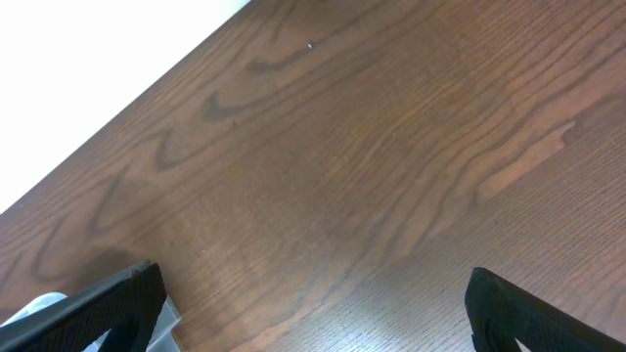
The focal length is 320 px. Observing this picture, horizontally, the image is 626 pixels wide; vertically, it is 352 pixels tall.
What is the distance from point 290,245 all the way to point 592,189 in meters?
0.32

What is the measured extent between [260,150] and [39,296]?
372 millimetres

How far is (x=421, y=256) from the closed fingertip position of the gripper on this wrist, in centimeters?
28.0

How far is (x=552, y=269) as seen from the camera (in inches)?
12.49

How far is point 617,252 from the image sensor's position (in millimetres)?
307

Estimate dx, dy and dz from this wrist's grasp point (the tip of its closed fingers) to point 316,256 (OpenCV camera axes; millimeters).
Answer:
(7, 59, 269)

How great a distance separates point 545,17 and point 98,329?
0.44m

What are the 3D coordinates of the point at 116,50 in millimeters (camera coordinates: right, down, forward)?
(-234, -150, 380)

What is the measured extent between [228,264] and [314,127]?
7.66 inches

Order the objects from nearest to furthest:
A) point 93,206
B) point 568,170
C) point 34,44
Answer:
1. point 568,170
2. point 34,44
3. point 93,206

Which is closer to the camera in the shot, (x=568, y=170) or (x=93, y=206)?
(x=568, y=170)

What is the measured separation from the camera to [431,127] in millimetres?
345

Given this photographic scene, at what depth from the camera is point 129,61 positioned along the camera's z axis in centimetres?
39.2

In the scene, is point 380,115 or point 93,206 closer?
point 380,115

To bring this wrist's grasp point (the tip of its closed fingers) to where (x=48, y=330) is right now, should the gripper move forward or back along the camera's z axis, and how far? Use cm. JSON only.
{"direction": "back", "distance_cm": 3.4}

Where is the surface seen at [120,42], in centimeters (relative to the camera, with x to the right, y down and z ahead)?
(-22.6, -15.8, 37.6)

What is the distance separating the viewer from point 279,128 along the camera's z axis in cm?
37.9

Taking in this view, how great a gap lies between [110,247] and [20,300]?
16.4 centimetres

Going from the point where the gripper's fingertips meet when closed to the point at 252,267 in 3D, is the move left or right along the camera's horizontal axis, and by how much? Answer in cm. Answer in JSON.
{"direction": "left", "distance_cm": 6.8}

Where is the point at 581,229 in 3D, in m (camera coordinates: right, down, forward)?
(0.271, 0.055, 0.314)

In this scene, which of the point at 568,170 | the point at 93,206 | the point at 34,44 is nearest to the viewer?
the point at 568,170

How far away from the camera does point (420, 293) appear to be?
34.0 centimetres

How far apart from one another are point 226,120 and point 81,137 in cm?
21.4

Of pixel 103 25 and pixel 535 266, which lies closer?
pixel 535 266

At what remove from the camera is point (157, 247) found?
40.4 centimetres

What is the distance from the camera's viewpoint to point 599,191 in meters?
0.31

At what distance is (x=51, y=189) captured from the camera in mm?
440
